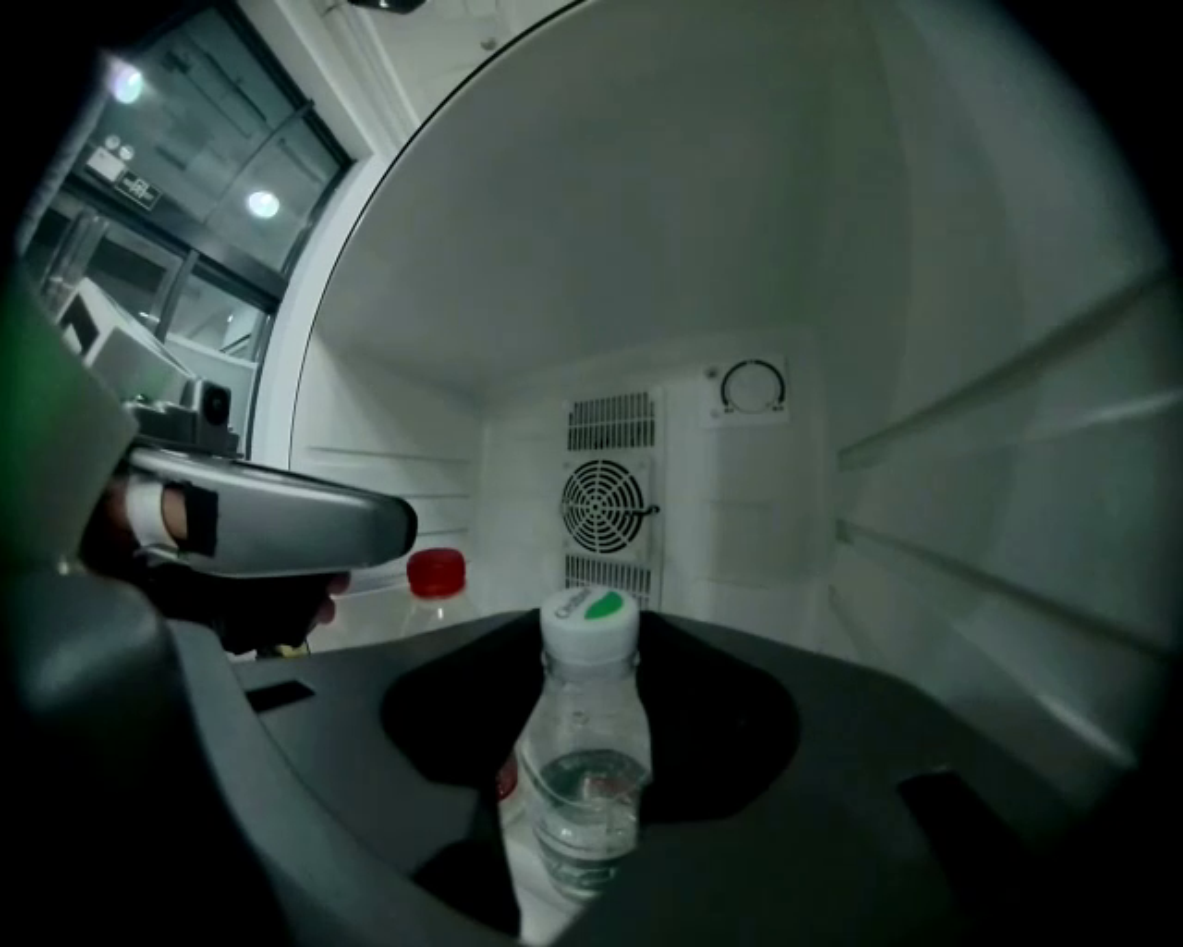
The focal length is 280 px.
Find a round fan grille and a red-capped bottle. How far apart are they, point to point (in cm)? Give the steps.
Round fan grille: pixel (609, 504), depth ≈ 22.7 cm
Red-capped bottle: pixel (435, 574), depth ≈ 12.6 cm
Gap in the image plane ≈ 9.7 cm
Depth gap = 22.7 - 12.6 = 10.1 cm
Distance = sqrt(gap in the image plane^2 + depth gap^2) = sqrt(9.7^2 + 10.1^2) = 14.0 cm
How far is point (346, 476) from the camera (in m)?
0.20
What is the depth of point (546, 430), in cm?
28.0
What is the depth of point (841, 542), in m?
0.12
